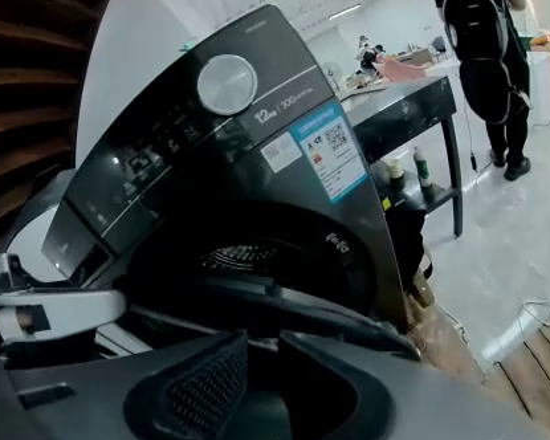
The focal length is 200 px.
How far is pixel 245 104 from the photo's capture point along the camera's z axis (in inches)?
7.62

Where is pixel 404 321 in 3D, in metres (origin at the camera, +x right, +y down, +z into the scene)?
(0.385, 0.289, 0.491)

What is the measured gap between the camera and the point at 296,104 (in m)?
0.213

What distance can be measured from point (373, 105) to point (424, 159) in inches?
15.52

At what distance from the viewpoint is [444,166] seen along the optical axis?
4.327 feet

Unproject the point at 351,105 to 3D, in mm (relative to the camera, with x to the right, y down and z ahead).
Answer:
(417, -620, 981)

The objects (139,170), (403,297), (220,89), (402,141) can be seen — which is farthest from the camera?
(402,141)

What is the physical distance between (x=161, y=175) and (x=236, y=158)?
3.80 inches

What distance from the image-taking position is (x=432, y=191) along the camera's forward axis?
0.872m

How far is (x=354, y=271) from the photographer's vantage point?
1.125 feet

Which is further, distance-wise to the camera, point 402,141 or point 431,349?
point 402,141

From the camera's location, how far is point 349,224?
0.950 feet

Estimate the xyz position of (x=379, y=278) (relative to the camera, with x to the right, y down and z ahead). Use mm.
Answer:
(208, 114, 364)

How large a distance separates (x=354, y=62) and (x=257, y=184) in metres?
6.803

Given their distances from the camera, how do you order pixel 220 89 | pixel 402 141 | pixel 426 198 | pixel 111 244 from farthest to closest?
pixel 426 198 → pixel 402 141 → pixel 111 244 → pixel 220 89

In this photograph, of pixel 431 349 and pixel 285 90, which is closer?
pixel 285 90

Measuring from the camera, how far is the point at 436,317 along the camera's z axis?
520 mm

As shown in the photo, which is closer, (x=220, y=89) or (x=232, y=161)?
(x=220, y=89)

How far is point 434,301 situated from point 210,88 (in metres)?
0.723

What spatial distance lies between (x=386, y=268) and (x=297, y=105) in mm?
323

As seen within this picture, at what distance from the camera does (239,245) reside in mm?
290

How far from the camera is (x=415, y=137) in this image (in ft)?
2.084

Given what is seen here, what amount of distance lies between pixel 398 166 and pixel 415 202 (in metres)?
0.292
